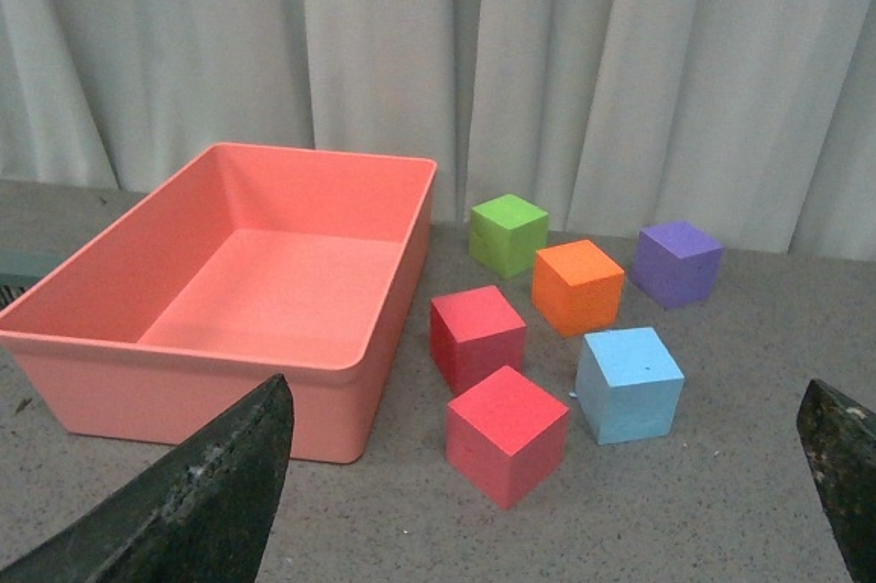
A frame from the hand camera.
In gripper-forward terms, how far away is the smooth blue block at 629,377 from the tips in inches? 10.4
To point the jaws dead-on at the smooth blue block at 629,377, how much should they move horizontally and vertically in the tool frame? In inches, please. 3.7 to the right; 8.0 down
